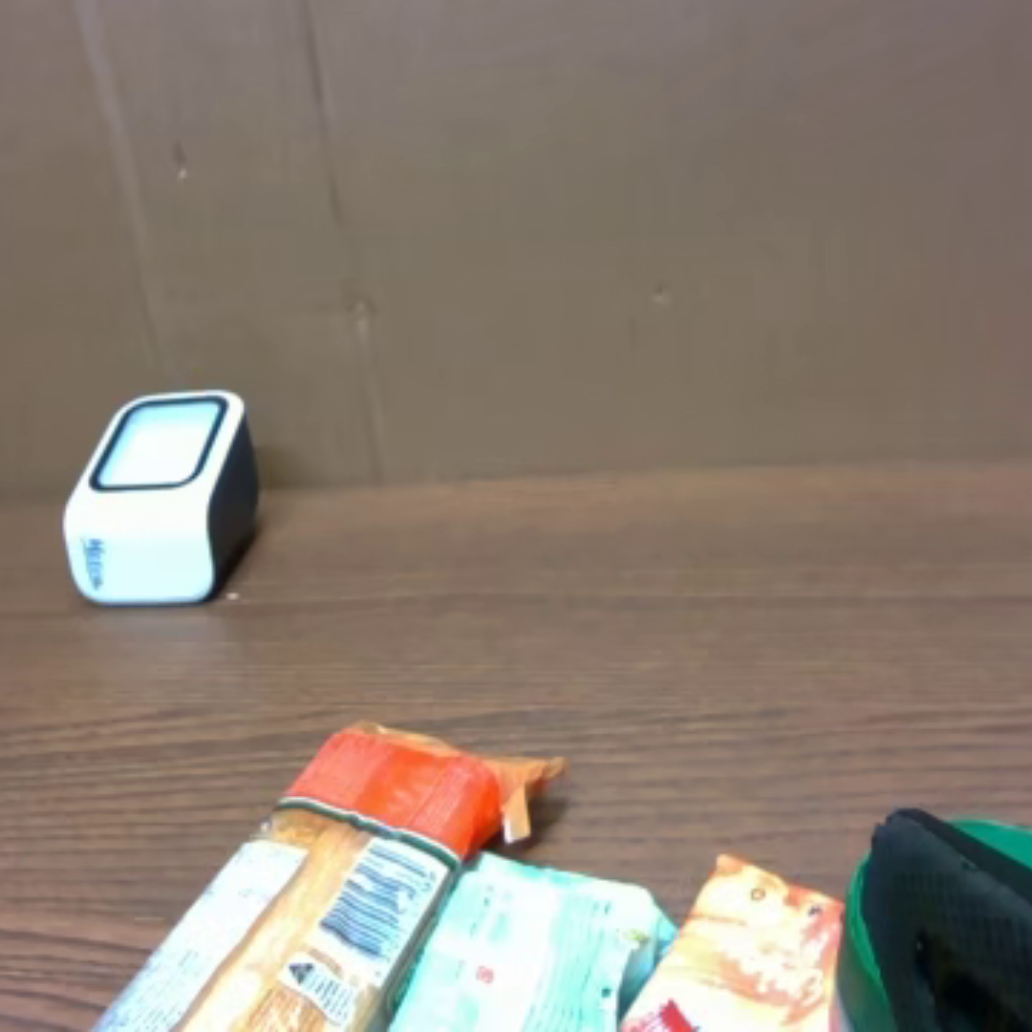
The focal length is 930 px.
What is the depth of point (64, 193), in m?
0.618
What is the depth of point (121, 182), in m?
0.607
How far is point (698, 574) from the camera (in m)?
0.494
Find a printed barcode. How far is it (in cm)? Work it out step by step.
Position in the image: (397, 875)
Edge pixels: (353, 948), (414, 851)
Span in pixels = √((414 - 353)² + (948 - 851)²) = 115 px
Actual span ≈ 3.5 cm
Distance = focal length × actual span / span in pixels = 930 × 3.5 / 115 = 28.3 cm
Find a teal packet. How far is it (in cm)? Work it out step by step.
Position in the image: (551, 941)
Edge pixels: (427, 938), (640, 984)
Span in pixels = √((640 - 427)² + (984 - 938)²) = 218 px
Actual span ≈ 6.3 cm
Distance = focal length × actual span / span in pixels = 930 × 6.3 / 218 = 26.9 cm
